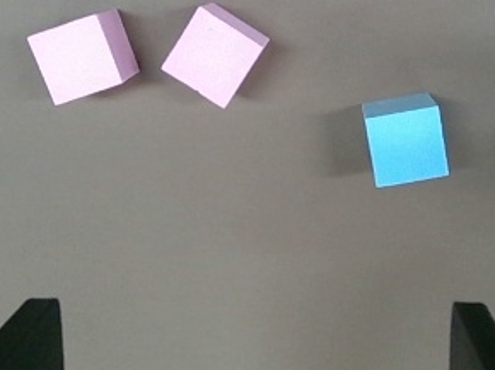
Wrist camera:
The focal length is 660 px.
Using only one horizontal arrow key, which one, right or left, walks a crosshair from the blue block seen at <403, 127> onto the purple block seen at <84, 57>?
left
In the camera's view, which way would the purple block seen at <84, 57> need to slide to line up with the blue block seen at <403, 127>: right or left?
right
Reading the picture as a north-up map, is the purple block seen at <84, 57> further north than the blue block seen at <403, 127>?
yes
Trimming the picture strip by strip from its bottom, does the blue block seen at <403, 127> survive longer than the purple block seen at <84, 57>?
no
